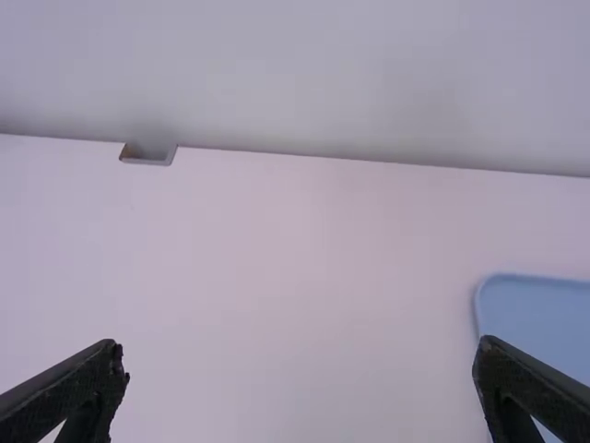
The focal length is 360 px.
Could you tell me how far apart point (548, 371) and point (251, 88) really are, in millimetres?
The vector from point (548, 371) to point (251, 88) has a length of 377 mm.
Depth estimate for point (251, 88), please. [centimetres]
Point (251, 88) appears at a camera distance of 38.9 cm.
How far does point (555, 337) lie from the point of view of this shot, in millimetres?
Seen from the camera, point (555, 337) lies at a depth of 314 mm.
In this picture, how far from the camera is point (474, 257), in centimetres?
Point (474, 257) has a depth from the camera of 36.0 cm.
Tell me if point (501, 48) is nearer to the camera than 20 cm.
nope
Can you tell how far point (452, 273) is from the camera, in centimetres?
From the viewpoint of this photo, point (452, 273) is 35.1 cm away.
